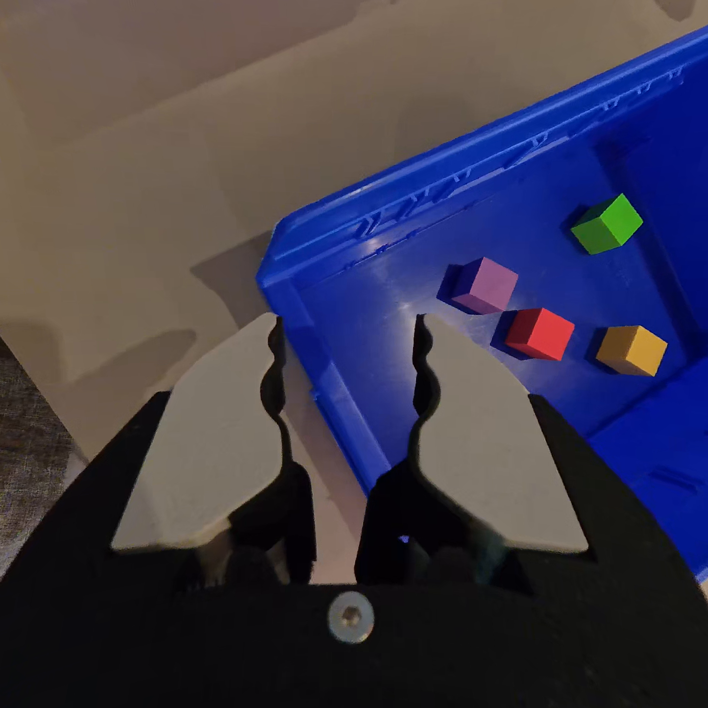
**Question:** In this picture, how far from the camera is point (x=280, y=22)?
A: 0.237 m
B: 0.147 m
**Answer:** A: 0.237 m

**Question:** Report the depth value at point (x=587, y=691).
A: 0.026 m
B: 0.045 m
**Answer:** B: 0.045 m

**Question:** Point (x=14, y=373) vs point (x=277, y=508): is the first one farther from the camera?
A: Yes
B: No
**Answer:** A: Yes

